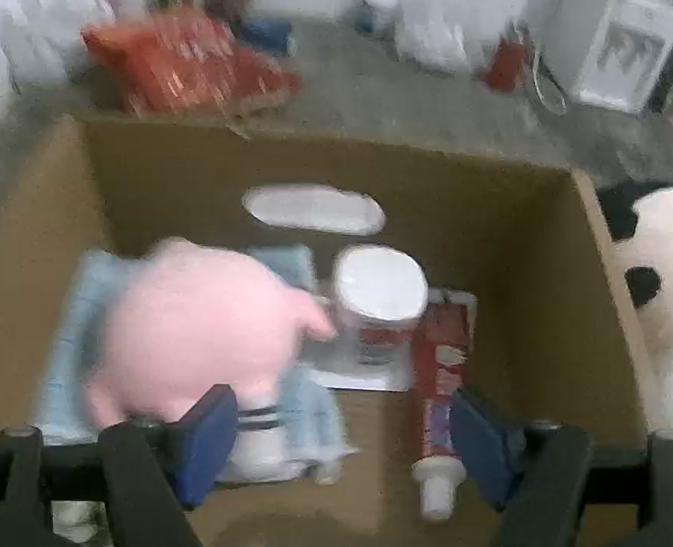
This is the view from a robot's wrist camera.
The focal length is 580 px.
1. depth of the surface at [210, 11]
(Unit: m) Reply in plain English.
About 1.418m from the camera.
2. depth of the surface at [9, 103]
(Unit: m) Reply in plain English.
About 1.077m from the camera.
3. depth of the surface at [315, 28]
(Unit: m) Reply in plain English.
About 1.492m from the camera.
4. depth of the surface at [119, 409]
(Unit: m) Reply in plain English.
About 0.238m from the camera.
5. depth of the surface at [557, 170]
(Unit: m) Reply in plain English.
About 0.298m from the camera.
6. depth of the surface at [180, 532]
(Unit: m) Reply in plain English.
About 0.068m from the camera.
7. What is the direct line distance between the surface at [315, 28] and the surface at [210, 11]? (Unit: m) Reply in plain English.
Approximately 0.290m.
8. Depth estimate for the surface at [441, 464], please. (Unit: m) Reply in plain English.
Somewhere near 0.256m.
